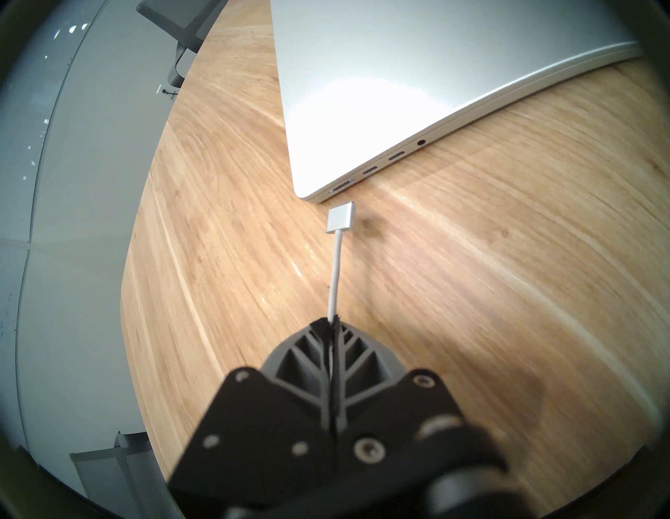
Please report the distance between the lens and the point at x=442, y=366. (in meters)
Looks like 0.105 meters.
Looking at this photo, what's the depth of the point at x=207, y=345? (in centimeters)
About 22.7 centimeters from the camera.
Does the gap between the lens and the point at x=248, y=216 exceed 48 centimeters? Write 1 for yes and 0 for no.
0
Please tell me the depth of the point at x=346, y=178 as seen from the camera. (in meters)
I'd estimate 0.131 meters.
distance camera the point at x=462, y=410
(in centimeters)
It's roughly 9.7 centimeters from the lens.
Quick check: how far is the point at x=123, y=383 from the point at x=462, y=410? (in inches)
It comes to 90.6 inches.
